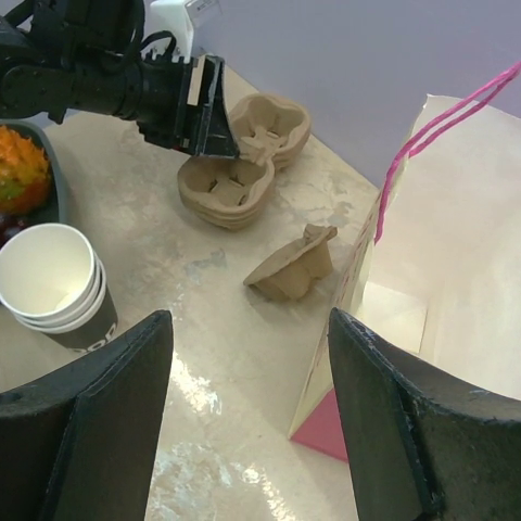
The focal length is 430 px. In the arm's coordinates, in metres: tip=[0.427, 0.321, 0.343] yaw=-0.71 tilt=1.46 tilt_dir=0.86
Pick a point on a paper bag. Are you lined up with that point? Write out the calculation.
Paper bag: pixel (468, 271)
Spot straight below the gripper: (240, 464)
Gap right in the image ≈ 0.208 m
Gap up in the image ≈ 0.147 m
Image right, in the arm's axes = (cos(yaw), sin(yaw)) = (cos(-0.71), sin(-0.71)) = (0.758, -0.652)
Image up, in the arm's axes = (-sin(yaw), cos(yaw)) = (0.652, 0.758)
Move = gap right · image right + gap up · image up = 0.208 · (0.758, -0.652) + 0.147 · (0.652, 0.758) = (0.254, -0.024) m
Target = tip + move = (0.427, 0.321) + (0.254, -0.024) = (0.681, 0.297) m
Distance to move = √(0.254² + (-0.024)²) = 0.255 m
Lined up (within 0.02 m)? 0.255 ≥ 0.02, so no
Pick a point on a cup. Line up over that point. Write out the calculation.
Cup: pixel (48, 271)
Spot straight below the gripper: (240, 464)
Gap right in the image ≈ -0.171 m
Gap up in the image ≈ 0.131 m
Image right, in the arm's axes = (cos(yaw), sin(yaw)) = (cos(-0.71), sin(-0.71)) = (0.758, -0.652)
Image up, in the arm's axes = (-sin(yaw), cos(yaw)) = (0.652, 0.758)
Move = gap right · image right + gap up · image up = -0.171 · (0.758, -0.652) + 0.131 · (0.652, 0.758) = (-0.044, 0.211) m
Target = tip + move = (0.427, 0.321) + (-0.044, 0.211) = (0.383, 0.532) m
Distance to move = √((-0.044)² + 0.211²) = 0.216 m
Lined up to begin with (within 0.02 m)? 0.216 ≥ 0.02, so no
